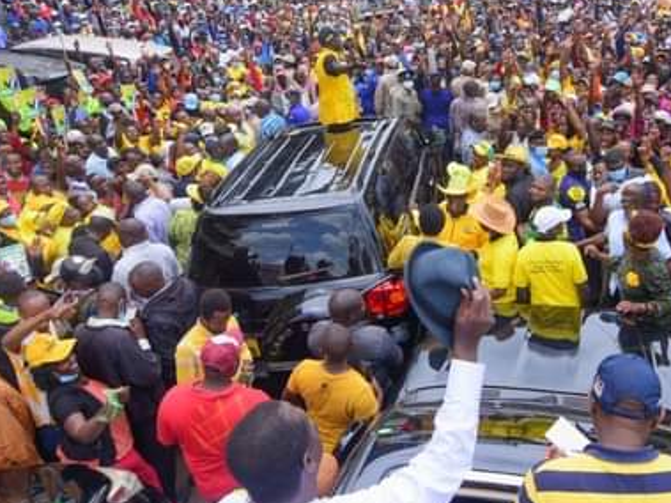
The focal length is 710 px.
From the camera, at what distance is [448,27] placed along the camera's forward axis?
1456 cm

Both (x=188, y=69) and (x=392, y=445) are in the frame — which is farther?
(x=188, y=69)

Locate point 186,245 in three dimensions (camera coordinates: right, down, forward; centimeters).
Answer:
(-121, -6, 621)

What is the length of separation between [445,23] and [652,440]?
13941 millimetres

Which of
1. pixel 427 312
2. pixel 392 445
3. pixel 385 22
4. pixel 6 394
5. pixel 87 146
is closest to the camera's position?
pixel 427 312

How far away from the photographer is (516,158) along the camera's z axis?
5.85 m

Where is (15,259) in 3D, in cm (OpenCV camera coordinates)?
(-236, 5, 581)

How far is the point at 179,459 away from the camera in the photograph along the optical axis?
5.26m

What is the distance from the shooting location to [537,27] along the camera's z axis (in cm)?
1620

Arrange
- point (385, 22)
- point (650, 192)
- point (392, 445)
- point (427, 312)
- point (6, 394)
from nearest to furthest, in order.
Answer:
point (427, 312), point (392, 445), point (6, 394), point (650, 192), point (385, 22)

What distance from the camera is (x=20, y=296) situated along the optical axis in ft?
13.5

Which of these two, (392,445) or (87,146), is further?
(87,146)

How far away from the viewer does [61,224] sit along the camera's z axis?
20.6ft

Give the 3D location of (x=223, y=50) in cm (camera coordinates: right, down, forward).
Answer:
(-244, -453, 1653)

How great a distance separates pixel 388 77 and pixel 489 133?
2.80 m

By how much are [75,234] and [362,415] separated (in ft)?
10.8

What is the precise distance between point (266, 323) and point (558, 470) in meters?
3.15

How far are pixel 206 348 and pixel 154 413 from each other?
110cm

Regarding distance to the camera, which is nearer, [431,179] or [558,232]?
[558,232]

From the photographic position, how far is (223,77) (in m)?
13.4

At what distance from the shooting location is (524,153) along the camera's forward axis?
6.27m

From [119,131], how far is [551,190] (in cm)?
586

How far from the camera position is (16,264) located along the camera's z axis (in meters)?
5.73
